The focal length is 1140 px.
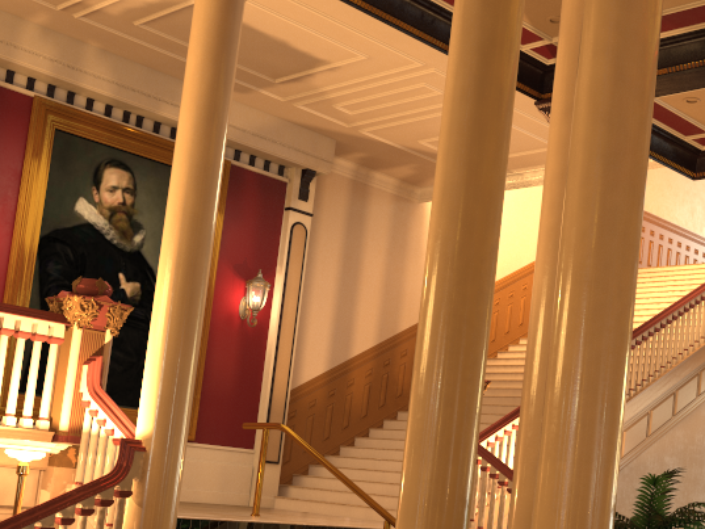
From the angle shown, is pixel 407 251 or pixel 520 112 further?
pixel 407 251

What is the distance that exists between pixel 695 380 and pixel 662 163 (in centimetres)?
349

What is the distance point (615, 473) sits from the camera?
4648 millimetres

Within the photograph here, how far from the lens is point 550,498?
461 cm

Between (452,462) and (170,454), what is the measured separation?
3219mm

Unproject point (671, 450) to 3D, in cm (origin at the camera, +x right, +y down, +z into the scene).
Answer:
(423, 244, 1452)

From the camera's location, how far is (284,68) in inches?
507

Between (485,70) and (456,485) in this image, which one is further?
(485,70)

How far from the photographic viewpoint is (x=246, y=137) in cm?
1426

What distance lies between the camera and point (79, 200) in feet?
43.1

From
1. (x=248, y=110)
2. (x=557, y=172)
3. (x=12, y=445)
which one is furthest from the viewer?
(x=248, y=110)

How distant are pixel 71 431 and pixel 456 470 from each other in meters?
4.49

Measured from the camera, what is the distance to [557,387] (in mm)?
4724

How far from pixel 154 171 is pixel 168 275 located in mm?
5848

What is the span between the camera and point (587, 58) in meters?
5.01

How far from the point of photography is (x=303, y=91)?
13.5m

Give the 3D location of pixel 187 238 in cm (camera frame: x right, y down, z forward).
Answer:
(-113, -17, 818)

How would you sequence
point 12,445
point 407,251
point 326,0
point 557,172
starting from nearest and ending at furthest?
point 557,172, point 12,445, point 326,0, point 407,251

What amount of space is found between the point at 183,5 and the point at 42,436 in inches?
184

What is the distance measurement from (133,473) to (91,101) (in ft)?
21.5

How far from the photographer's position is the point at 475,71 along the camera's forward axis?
5562mm

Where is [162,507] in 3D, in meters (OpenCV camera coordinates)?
(-1.26, 1.66, 7.84)

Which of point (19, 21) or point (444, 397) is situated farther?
point (19, 21)
